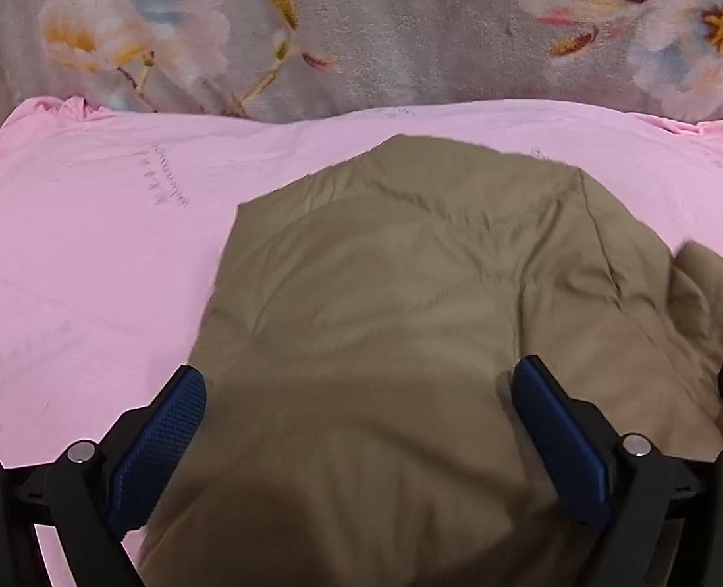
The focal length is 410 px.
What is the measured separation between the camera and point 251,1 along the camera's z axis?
0.291 m

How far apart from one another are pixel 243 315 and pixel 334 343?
38 mm

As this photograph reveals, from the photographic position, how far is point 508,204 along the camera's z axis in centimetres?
14.9

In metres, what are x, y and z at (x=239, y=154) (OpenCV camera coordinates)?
(-0.112, -0.126, 0.343)

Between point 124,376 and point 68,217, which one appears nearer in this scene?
point 124,376

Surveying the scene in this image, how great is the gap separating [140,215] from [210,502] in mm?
260

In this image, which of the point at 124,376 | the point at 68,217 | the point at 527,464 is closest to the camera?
the point at 527,464

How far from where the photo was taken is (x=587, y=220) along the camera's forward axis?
14.1 cm

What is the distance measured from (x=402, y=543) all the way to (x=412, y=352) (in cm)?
5.3

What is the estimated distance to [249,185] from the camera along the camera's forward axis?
31.5cm

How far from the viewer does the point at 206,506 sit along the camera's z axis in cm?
9.0

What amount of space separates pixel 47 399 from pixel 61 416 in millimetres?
19

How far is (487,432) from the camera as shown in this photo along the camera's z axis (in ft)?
0.318

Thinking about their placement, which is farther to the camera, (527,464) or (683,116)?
(683,116)

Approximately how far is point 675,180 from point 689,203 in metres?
0.028

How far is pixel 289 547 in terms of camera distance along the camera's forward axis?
0.082 metres

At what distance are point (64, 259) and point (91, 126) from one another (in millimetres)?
213

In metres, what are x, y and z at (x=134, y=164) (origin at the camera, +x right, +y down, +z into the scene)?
(-0.206, -0.112, 0.312)

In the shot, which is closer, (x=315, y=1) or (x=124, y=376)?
(x=124, y=376)

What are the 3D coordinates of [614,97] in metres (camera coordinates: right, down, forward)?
(0.273, -0.201, 0.333)

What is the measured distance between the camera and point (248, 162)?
0.336 meters

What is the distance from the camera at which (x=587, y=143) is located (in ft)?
0.951

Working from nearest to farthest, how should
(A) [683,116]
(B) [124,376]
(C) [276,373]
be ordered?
(C) [276,373]
(B) [124,376]
(A) [683,116]
